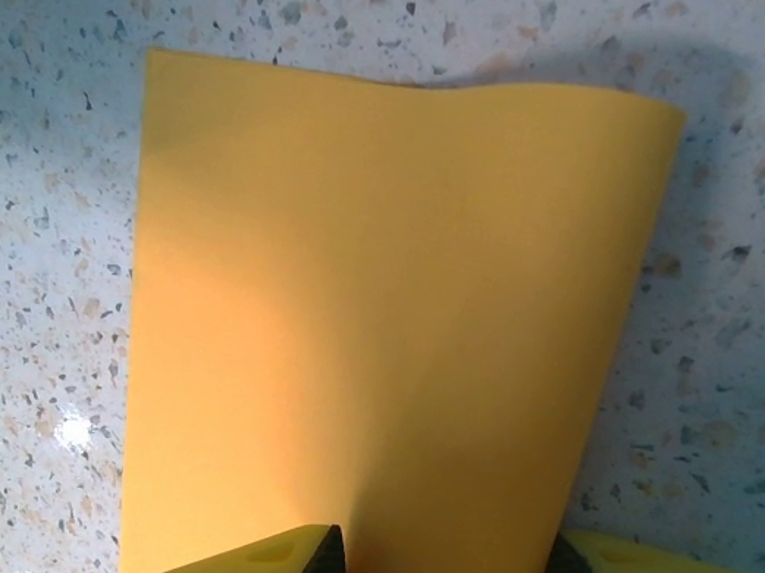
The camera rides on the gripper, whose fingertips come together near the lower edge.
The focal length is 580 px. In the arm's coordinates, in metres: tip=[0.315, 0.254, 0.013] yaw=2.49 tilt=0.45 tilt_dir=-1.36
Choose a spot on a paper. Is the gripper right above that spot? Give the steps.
Paper: at (389, 275)
Spot straight below the gripper: (443, 553)
Error right in the image ≈ -0.008 m
Error up in the image ≈ 0.044 m
Image right, in the arm's axes = (cos(yaw), sin(yaw)) = (cos(2.49), sin(2.49)) = (-0.795, 0.606)
Image up, in the arm's axes = (-sin(yaw), cos(yaw)) = (-0.606, -0.795)
Move = error right × image right + error up × image up = -0.008 × (-0.795, 0.606) + 0.044 × (-0.606, -0.795) = (-0.020, -0.040) m
Target = tip + move = (0.315, 0.254) + (-0.020, -0.040) = (0.295, 0.214) m
Length of the move = √((-0.020)² + (-0.040)²) = 0.045 m
Lined up (within 0.02 m)? 0.045 ≥ 0.02, so no
